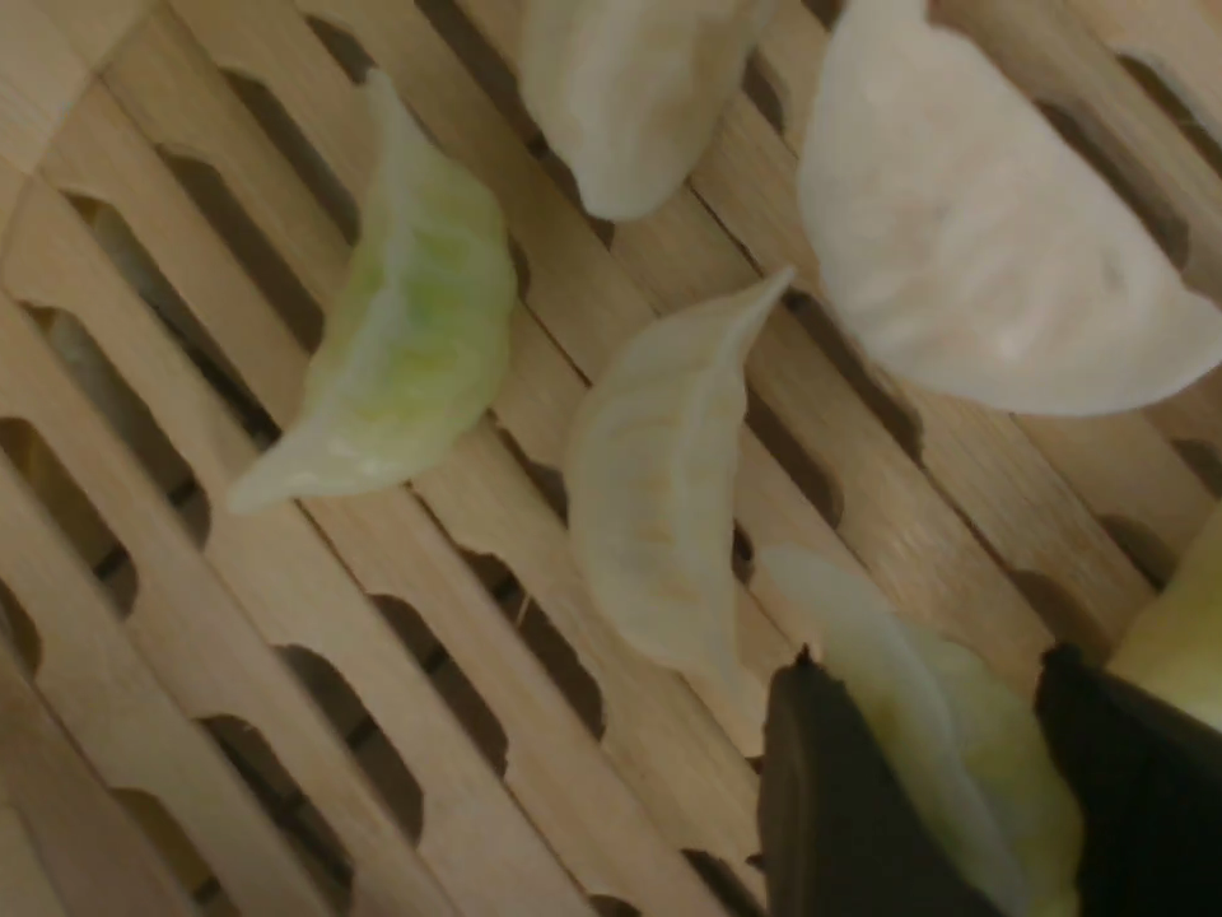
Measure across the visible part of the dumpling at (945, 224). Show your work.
Actual size ≈ 5.3 cm
Edges: (819, 92), (1123, 409)
Size in the image = √((1123 − 819)² + (409 − 92)²) = 439 px
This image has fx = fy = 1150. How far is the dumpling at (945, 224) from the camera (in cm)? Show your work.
Depth = focal length × actual size ÷ size in the image = 1150 × 5.3 ÷ 439 = 13.9 cm
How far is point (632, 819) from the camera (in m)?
0.157
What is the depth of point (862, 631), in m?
0.118
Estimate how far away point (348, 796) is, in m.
0.156
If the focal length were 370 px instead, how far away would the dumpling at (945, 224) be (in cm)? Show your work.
Depth = focal length × actual size ÷ size in the image = 370 × 5.3 ÷ 439 = 4.5 cm
